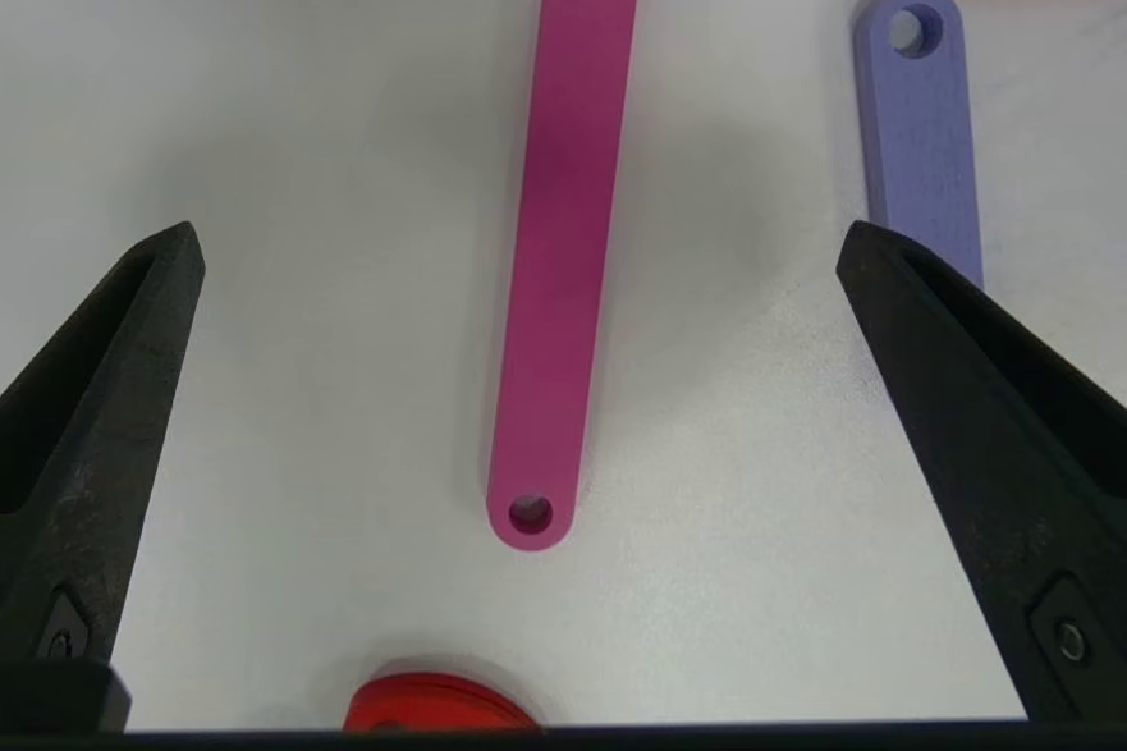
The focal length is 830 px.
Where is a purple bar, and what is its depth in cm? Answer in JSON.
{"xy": [917, 132], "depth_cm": 15.8}
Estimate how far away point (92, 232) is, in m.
0.173
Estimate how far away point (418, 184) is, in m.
0.169
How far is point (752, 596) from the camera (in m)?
0.179
